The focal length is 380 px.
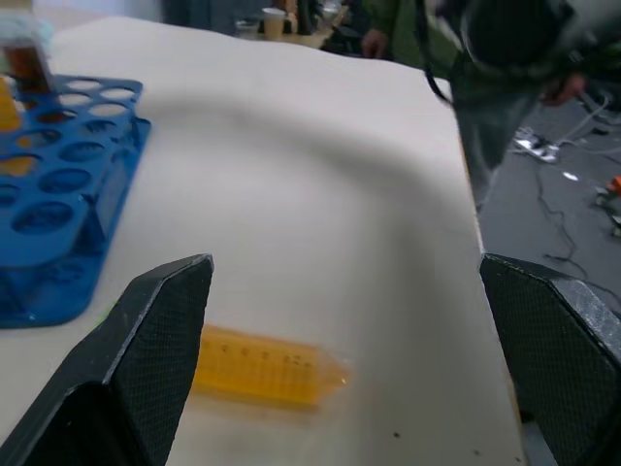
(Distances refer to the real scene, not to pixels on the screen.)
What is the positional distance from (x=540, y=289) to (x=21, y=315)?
0.228 meters

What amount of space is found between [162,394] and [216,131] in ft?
1.122

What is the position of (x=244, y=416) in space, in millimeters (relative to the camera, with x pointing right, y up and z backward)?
(-29, -81, -170)

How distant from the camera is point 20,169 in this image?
0.232m

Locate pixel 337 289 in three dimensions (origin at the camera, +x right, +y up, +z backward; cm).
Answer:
(1.6, -3.3, -23.5)

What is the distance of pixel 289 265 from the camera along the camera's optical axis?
0.247 metres

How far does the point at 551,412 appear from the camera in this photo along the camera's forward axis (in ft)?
0.233

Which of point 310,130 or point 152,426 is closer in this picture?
point 152,426

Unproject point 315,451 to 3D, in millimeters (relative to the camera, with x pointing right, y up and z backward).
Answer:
(2, -93, -162)

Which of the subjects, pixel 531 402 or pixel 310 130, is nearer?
pixel 531 402

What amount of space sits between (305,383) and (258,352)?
0.085 feet

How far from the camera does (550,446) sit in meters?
0.071

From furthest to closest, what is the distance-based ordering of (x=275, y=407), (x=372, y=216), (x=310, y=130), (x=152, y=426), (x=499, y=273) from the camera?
(x=310, y=130), (x=372, y=216), (x=275, y=407), (x=499, y=273), (x=152, y=426)

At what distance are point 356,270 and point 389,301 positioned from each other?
3.0cm

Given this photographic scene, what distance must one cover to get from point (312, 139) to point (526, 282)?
12.93 inches

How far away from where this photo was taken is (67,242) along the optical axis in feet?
0.622

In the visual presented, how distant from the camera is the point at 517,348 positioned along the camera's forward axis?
83mm

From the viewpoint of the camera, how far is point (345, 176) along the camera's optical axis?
340 millimetres

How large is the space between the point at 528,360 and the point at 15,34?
0.378 m

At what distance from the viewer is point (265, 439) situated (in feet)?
0.539

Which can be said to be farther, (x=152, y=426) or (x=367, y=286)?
(x=367, y=286)

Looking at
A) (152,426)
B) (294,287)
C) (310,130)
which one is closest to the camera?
(152,426)

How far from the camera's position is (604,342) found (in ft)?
0.197
